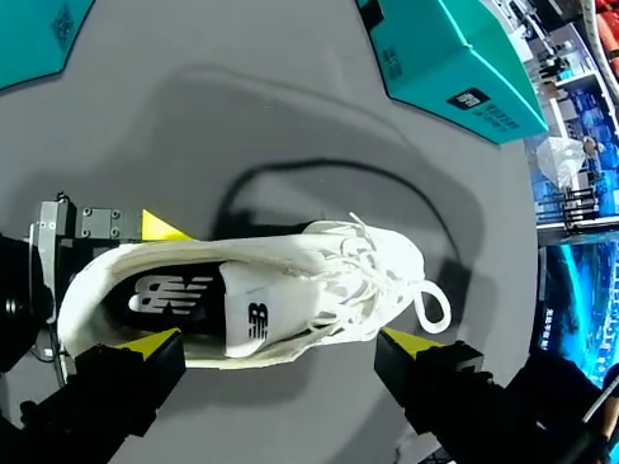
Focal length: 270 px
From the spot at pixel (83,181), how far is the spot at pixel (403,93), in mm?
378

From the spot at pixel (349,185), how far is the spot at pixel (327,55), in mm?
175

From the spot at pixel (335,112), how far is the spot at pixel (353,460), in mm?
449

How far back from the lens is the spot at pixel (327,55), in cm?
29

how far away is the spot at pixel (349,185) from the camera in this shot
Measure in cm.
28

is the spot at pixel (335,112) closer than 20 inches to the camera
Yes

